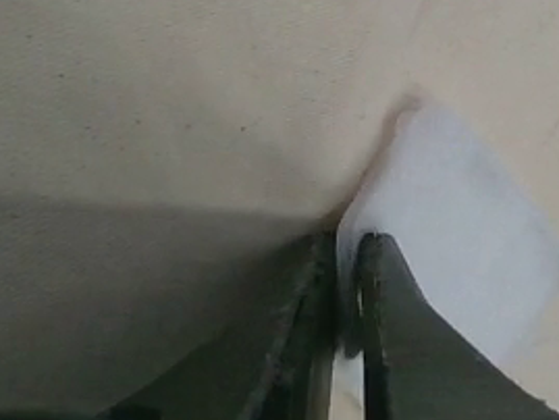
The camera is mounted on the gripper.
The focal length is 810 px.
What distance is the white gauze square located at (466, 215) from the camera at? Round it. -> 17 centimetres
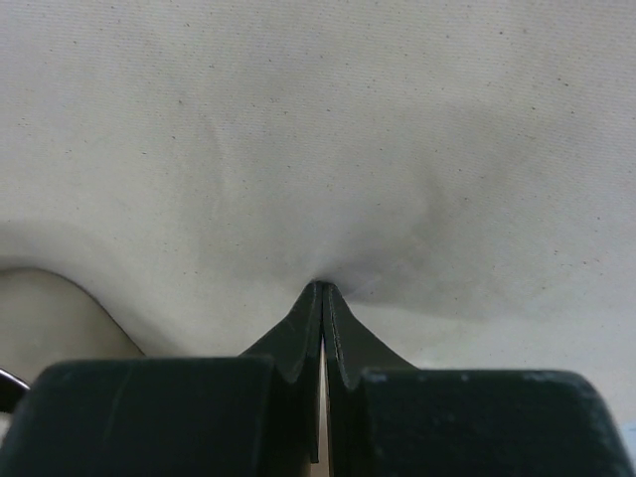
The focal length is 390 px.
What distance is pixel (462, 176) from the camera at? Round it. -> 11 centimetres
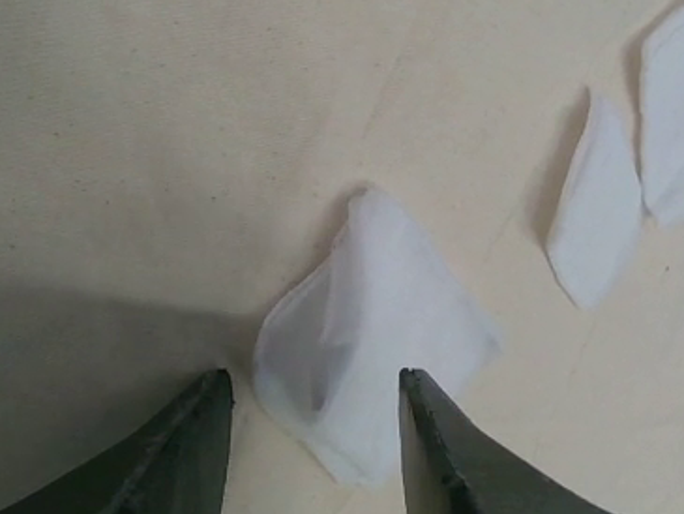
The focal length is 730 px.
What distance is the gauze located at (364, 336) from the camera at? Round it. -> 17 centimetres
